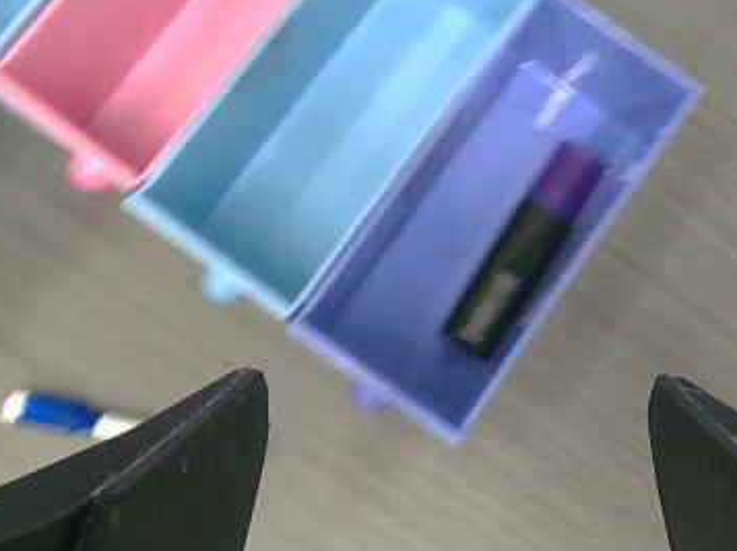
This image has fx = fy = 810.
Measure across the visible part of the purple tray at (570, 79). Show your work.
Actual size ≈ 17.9 cm
Edge pixels: (361, 403), (627, 35)
Apparent size = √((627 - 361)² + (403 - 35)²) = 454 px
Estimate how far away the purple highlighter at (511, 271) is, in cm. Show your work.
Actual size ≈ 10.4 cm
Edge pixels: (464, 350), (586, 151)
Apparent size = √((586 - 464)² + (350 - 151)²) = 233 px
Depth = focal length × actual size / apparent size = 810 × 10.4 / 233 = 36.2 cm
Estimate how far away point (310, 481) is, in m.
0.36
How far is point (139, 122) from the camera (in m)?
0.37
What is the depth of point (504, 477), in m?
0.36
